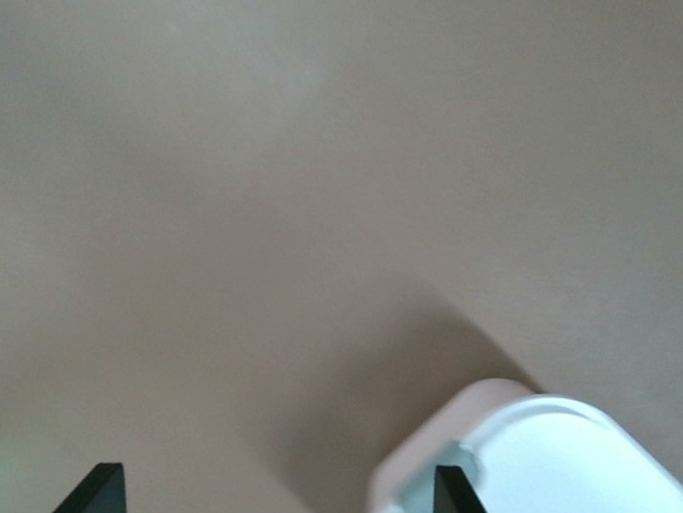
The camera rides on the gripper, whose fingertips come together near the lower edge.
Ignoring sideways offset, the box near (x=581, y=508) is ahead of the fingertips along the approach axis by 199 mm.
